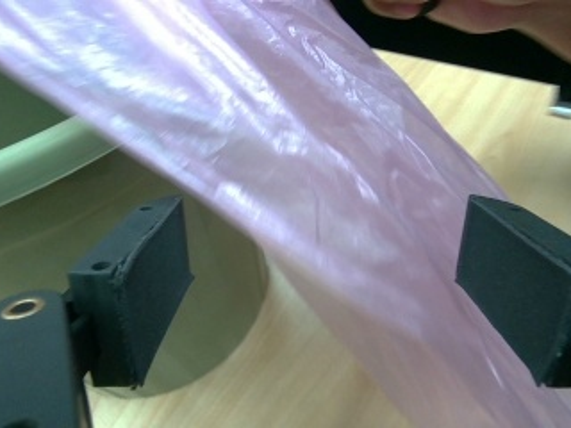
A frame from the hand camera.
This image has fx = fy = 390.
the surface at 489,131 vs the liner at 316,205 nearer ... the liner at 316,205
camera range to the surface at 27,362 ... 5 cm
the surface at 507,288 range from camera ... 8 cm
measured distance the surface at 488,304 to the liner at 316,205 ... 5 cm
the surface at 20,300 distance to camera ... 7 cm
depth of the surface at 530,295 ... 8 cm
